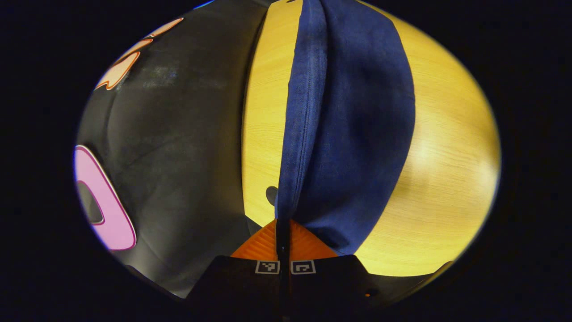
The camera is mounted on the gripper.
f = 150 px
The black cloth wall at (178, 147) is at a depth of 0.246 meters.
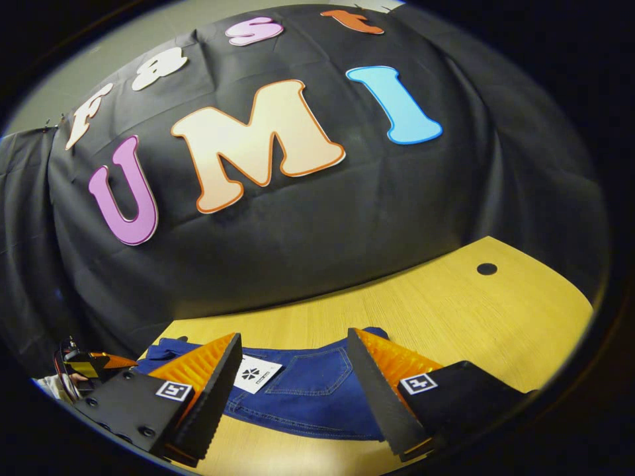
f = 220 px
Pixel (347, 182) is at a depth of 0.484 meters.
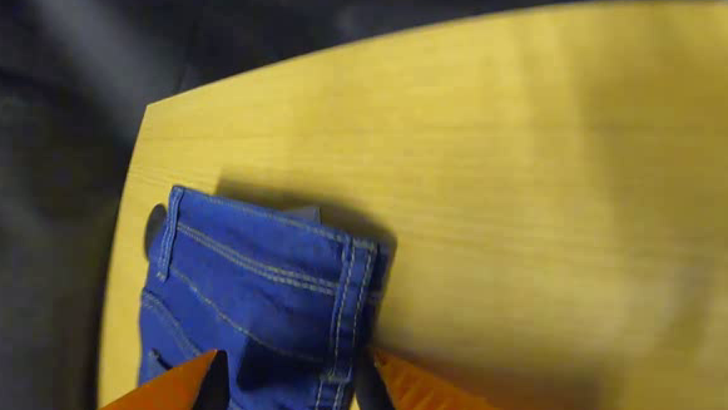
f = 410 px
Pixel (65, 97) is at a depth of 0.263 meters.
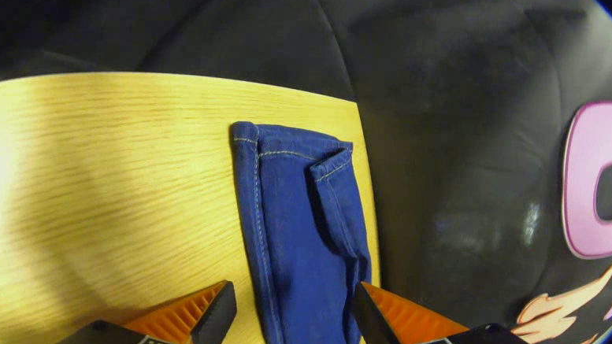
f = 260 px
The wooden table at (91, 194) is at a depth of 0.079 meters.
